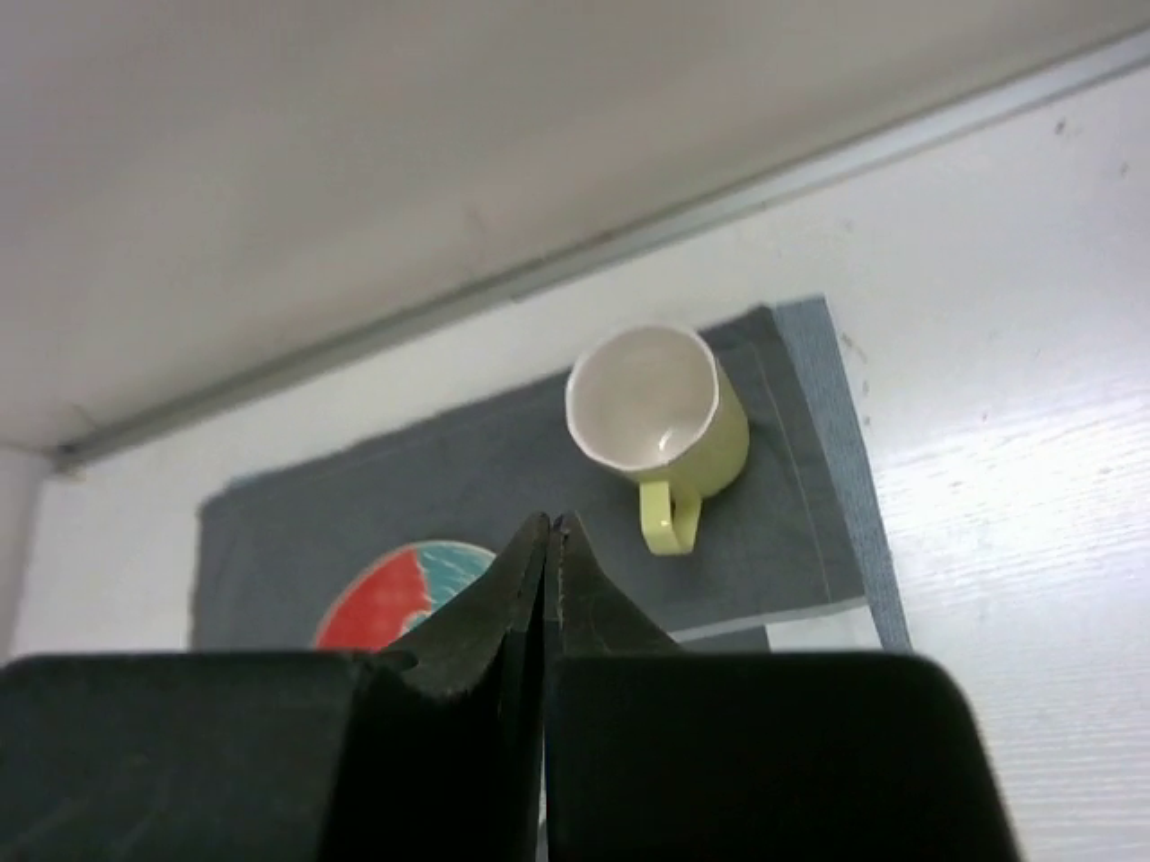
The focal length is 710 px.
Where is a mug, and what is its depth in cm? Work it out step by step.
Pixel: (656, 417)
Endpoints: (604, 341), (711, 494)
Span in the image = √((711 − 604)² + (494 − 341)²) = 187 px
Physical span ≈ 10.4 cm
Distance = focal length × physical span / span in the image = 710 × 10.4 / 187 = 39.5 cm
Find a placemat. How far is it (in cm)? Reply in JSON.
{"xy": [784, 566], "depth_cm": 40.2}
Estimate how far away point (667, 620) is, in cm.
42.0
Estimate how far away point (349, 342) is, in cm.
62.4
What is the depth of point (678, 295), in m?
0.496
